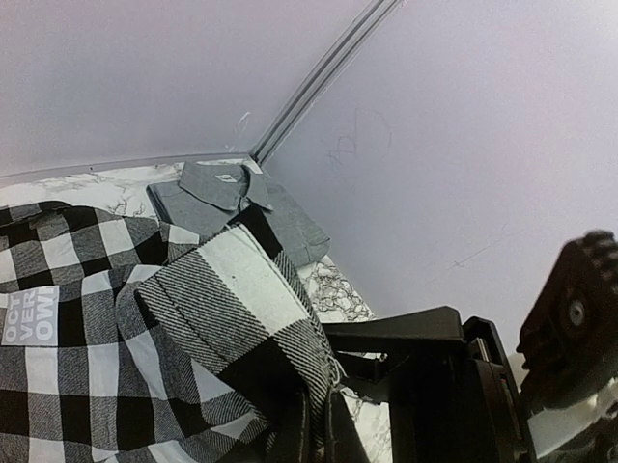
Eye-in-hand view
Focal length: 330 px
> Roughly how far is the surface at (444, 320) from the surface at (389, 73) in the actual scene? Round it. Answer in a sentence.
In the real scene, the surface at (444, 320) and the surface at (389, 73) are separated by 54 centimeters, point to point.
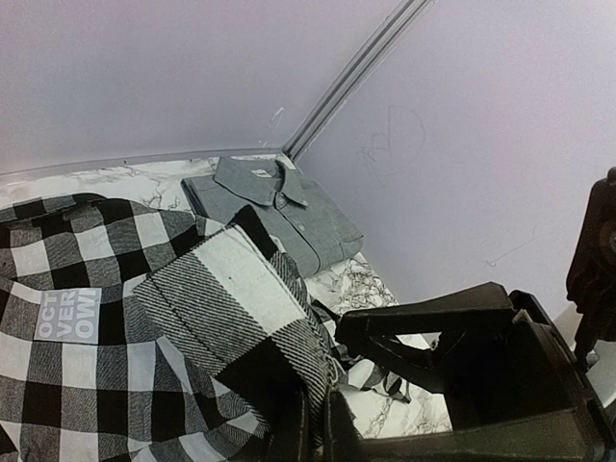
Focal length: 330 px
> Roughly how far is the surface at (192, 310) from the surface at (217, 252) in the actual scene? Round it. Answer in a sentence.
In the real scene, the surface at (192, 310) and the surface at (217, 252) are separated by 2 centimeters, point to point.
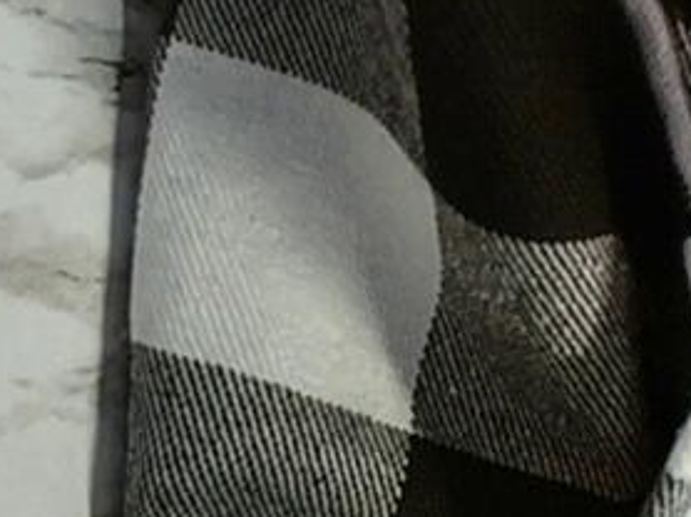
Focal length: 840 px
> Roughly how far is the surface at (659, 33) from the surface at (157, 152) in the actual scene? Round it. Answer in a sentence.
In the real scene, the surface at (659, 33) and the surface at (157, 152) are separated by 5 centimeters, point to point.
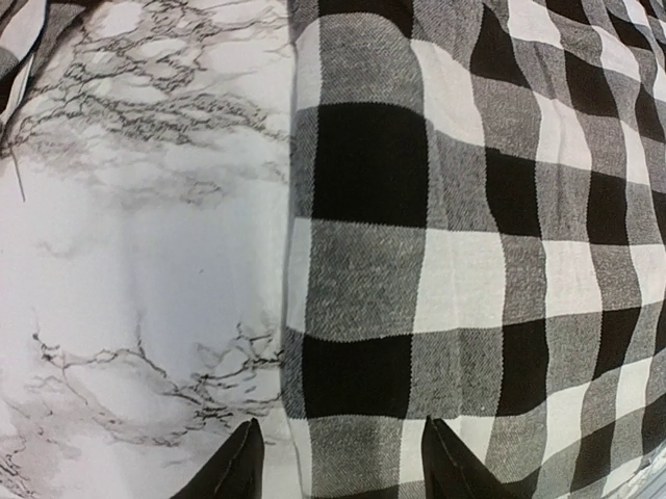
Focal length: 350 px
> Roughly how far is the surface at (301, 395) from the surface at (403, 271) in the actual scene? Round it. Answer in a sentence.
In the real scene, the surface at (301, 395) and the surface at (403, 271) are separated by 6 centimeters, point to point.
